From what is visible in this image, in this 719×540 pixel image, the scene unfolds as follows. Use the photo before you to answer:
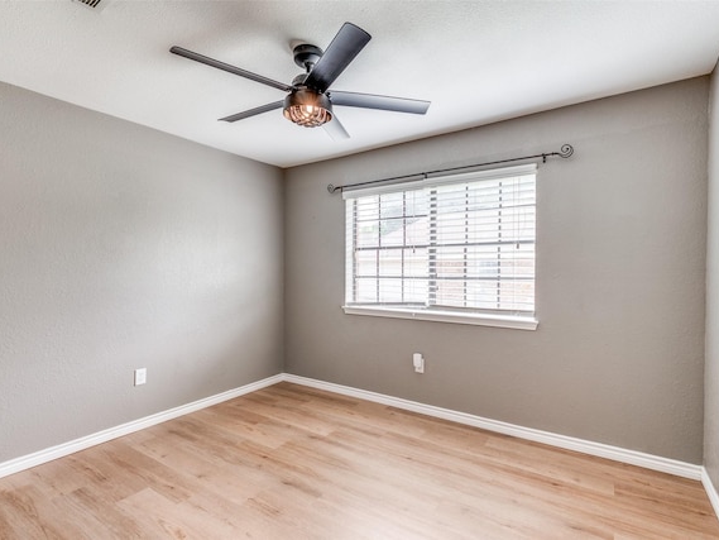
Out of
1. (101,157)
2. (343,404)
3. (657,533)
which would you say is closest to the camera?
(657,533)

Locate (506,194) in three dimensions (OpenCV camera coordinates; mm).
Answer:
(1143, -591, 2924)

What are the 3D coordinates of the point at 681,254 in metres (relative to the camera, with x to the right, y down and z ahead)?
(1.95, -0.09, 2.27)

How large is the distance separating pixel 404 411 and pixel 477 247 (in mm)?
1570

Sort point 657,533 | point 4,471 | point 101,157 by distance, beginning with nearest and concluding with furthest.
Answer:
point 657,533
point 4,471
point 101,157

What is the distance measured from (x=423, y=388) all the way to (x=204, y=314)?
6.94ft

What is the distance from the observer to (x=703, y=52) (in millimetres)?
1976

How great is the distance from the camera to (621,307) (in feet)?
8.06

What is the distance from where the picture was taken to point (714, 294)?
2.02 m

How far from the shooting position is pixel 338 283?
3851 mm

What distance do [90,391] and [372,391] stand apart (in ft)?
7.46

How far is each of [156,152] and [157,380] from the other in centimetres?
189

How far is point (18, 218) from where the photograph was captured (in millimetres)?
2374

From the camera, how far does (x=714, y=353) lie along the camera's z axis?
202 centimetres

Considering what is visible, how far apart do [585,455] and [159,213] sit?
12.1 feet

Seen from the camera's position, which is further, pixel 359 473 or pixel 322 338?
pixel 322 338

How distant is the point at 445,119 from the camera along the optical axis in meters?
2.88

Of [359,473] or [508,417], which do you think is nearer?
[359,473]

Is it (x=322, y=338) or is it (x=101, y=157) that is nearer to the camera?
(x=101, y=157)

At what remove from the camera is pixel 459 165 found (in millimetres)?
3111

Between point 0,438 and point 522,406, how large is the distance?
347 cm

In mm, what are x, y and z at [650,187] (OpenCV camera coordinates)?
(1828, -516, 2360)

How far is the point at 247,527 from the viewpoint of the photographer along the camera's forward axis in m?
1.85
